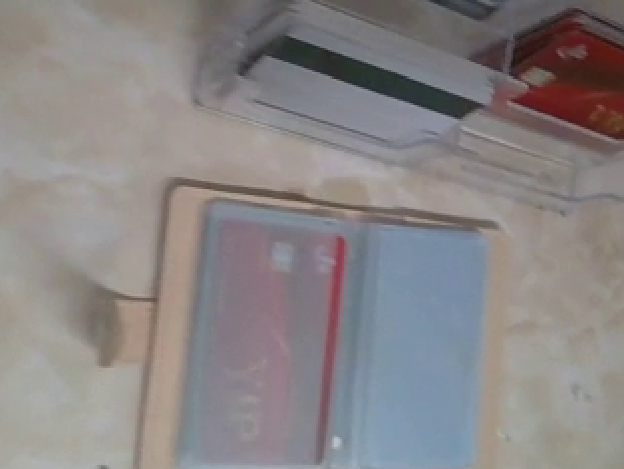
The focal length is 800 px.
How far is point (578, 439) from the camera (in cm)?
36.4
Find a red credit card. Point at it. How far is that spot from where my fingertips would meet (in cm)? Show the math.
Where the fingertips would meet: pixel (241, 440), depth ~ 9.4 cm
Red credit card: pixel (272, 276), depth ~ 29.4 cm
Ahead = object depth - fingertip depth = 29.4 - 9.4 = 20.0 cm
Right of the fingertips ~ 1.3 cm
Down from the fingertips ~ 1.2 cm
Straight-line distance = sqrt(ahead**2 + right**2 + down**2) = sqrt(20.0**2 + 1.3**2 + 1.2**2) = 20.1 cm
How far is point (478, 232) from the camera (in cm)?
33.7
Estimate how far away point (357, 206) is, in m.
0.321
